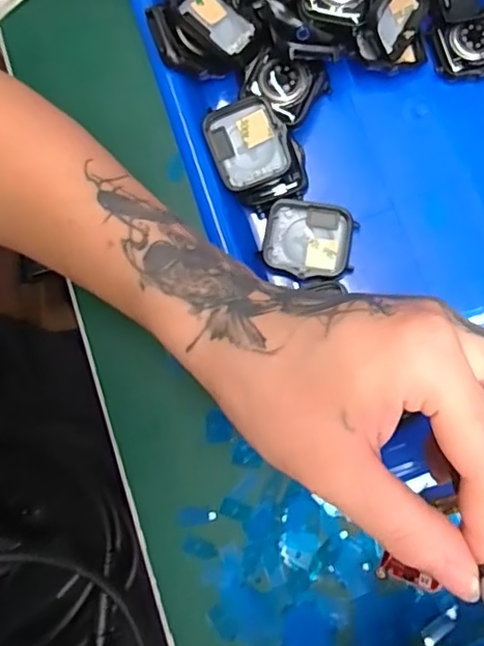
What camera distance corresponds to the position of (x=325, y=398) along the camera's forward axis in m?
0.191

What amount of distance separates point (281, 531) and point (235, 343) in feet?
0.440

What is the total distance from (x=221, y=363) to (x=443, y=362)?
75 mm

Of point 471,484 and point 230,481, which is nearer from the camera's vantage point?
point 471,484

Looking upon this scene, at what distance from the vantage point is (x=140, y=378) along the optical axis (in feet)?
1.005

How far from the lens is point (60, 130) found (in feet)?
0.873

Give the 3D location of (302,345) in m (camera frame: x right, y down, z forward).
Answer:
(0.020, 0.006, 0.195)

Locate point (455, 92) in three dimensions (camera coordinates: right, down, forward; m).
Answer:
(0.115, -0.125, 0.296)

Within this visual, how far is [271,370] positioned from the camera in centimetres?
19.9

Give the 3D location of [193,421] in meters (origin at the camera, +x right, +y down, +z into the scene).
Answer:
(-0.022, 0.046, 0.309)

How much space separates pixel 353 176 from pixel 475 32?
0.332 feet

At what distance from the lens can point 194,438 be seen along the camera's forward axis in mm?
309

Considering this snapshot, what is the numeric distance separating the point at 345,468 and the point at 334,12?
0.703ft

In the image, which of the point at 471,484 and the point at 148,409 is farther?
the point at 148,409

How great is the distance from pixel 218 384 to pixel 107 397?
0.366ft

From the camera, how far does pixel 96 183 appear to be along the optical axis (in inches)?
9.73

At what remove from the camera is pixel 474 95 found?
29.5cm

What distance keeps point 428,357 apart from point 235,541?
0.168 m

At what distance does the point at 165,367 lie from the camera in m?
0.305

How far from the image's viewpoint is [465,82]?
0.295m

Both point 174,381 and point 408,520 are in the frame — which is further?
point 174,381
